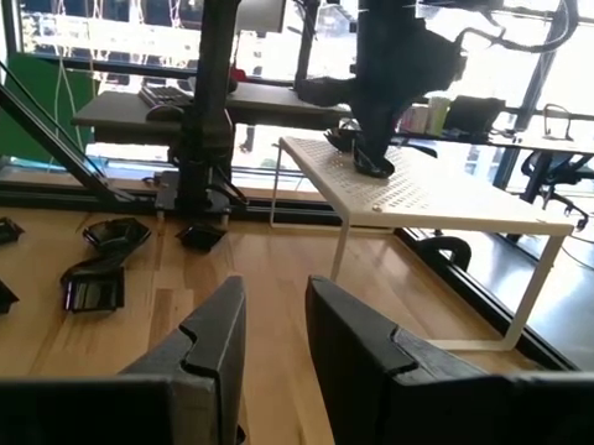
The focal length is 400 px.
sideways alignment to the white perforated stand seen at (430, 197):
Right: 7.2 in.
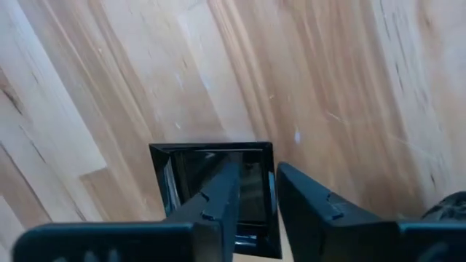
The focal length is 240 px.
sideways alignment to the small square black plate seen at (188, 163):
Left: 1.5 in.
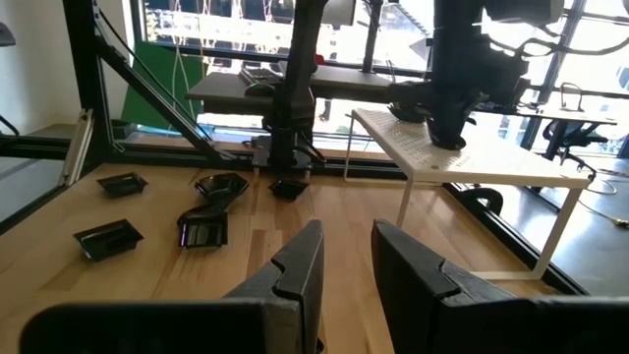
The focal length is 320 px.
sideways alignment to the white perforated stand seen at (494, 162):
Right: 8.3 in.
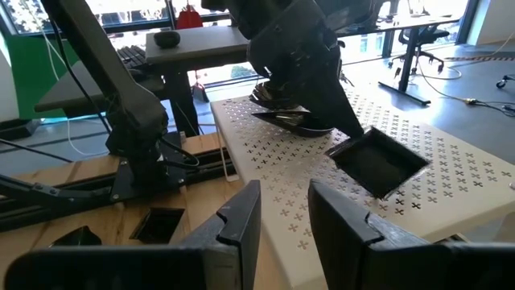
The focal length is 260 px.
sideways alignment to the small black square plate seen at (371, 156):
Right: 3.4 in.
